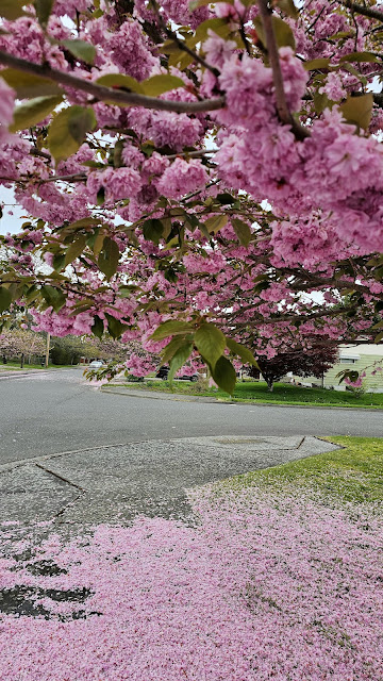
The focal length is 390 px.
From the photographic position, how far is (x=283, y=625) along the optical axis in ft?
7.79

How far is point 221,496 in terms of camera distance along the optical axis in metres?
4.48

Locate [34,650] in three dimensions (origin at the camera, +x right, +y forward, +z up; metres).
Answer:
(-0.84, 2.08, -1.67)

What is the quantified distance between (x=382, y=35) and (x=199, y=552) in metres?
3.78

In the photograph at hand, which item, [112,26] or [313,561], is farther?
[313,561]

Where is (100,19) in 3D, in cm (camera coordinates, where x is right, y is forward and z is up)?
(-30, 129, 107)

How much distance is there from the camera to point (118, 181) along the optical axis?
114cm

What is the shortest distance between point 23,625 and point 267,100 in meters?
2.85

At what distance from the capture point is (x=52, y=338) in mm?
46750

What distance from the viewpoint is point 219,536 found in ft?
11.4

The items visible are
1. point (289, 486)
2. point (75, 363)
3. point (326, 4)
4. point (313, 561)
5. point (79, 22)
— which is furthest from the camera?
point (75, 363)

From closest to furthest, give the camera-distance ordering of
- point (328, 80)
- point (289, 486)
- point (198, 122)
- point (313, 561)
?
point (198, 122)
point (328, 80)
point (313, 561)
point (289, 486)

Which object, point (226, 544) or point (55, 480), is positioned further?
point (55, 480)

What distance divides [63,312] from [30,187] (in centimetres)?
107

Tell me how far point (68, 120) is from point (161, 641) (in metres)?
2.56

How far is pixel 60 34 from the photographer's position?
1.16 meters

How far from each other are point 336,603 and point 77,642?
167 centimetres

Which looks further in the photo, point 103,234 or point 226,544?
point 226,544

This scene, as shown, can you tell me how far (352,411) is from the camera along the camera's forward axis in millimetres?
15500

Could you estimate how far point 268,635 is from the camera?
2279 mm

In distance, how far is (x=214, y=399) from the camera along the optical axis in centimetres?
1691

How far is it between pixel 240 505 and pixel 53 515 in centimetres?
194

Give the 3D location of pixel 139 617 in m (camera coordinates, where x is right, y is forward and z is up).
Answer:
(-0.32, 2.37, -1.69)
